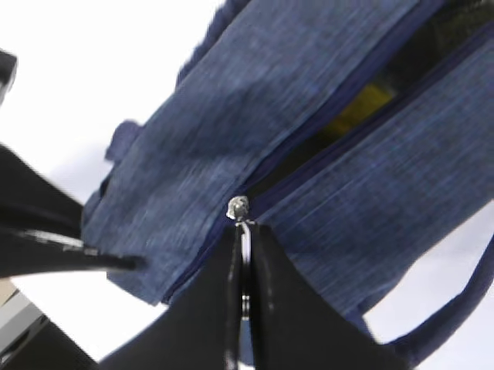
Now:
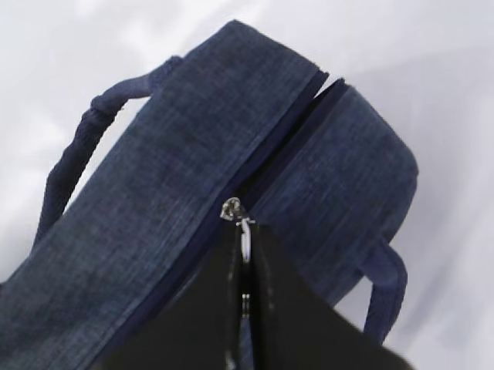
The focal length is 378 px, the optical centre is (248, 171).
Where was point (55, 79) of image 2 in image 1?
out of view
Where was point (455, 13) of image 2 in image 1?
out of view
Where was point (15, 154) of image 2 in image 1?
[95, 64]
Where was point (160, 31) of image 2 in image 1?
out of view
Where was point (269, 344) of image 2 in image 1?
on the gripper
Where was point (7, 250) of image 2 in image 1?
[85, 159]
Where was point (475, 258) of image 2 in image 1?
out of view
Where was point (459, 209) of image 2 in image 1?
out of view
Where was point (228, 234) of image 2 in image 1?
on the gripper
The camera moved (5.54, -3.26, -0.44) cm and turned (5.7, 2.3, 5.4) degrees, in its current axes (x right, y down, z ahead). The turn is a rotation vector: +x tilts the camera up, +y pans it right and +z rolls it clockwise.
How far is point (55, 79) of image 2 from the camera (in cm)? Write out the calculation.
Same point in image 1: out of view, so can't triangulate
Depth ≈ 35.5 cm
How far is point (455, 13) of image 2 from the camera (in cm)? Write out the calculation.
Same point in image 1: out of view, so can't triangulate
Depth ≈ 34.5 cm
